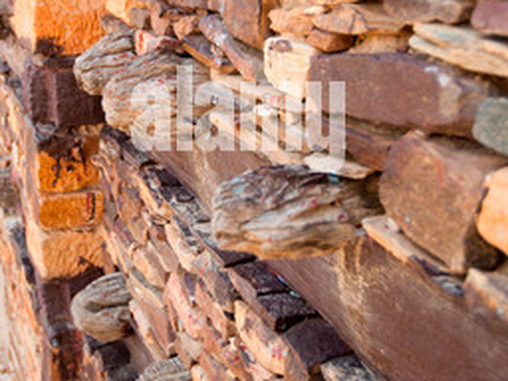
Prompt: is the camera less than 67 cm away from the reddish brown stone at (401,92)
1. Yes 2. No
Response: 2.

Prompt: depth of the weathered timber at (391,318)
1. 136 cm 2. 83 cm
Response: 1.

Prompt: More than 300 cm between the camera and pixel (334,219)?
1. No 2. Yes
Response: 1.

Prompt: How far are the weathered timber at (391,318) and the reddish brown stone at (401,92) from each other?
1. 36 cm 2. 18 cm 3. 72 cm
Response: 1.

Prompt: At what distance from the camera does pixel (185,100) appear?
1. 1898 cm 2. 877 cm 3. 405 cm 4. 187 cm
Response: 4.

